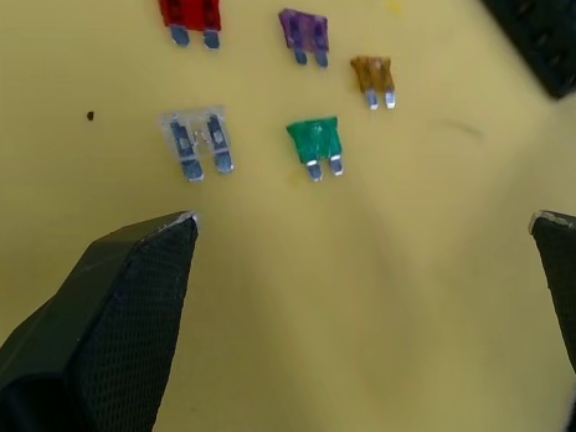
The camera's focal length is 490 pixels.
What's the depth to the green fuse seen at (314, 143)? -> It's about 0.155 meters away.
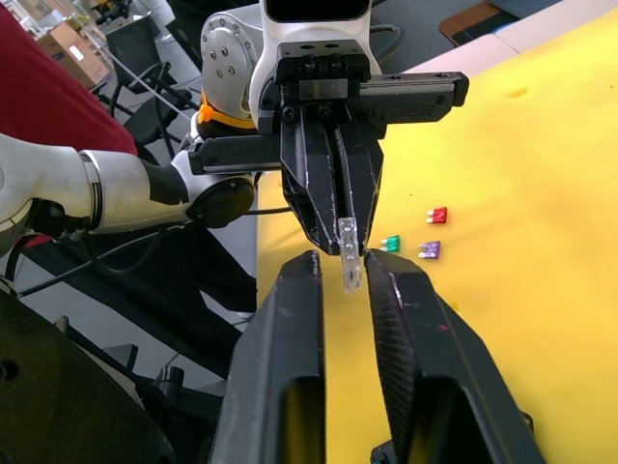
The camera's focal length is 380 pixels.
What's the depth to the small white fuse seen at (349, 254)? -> It's about 0.098 meters away.
